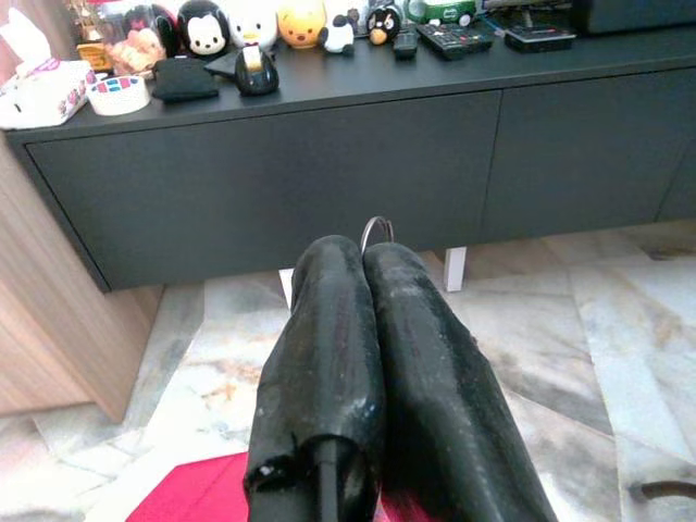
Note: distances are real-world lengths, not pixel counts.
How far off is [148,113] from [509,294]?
88.8 cm

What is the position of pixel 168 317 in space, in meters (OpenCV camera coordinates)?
(-0.451, 0.155, 1.140)

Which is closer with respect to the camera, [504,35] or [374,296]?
[374,296]

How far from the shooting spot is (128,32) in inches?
31.85

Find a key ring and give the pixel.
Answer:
(375, 227)

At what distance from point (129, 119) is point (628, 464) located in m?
1.029

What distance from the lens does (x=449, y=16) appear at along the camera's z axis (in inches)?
36.52

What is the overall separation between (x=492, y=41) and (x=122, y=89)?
65.4 centimetres

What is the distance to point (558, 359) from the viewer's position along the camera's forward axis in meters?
0.925

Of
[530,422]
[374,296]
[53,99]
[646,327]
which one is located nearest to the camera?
[374,296]

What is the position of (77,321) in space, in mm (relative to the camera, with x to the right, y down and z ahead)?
(-484, 117, 803)

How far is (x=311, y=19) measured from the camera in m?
0.873

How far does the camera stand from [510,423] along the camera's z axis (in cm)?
6.0

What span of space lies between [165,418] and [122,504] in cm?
16.8

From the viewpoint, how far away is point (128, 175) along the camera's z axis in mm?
733

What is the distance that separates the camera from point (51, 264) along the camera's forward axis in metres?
0.753

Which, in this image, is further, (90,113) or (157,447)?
(157,447)

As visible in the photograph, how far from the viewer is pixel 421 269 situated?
0.080 metres
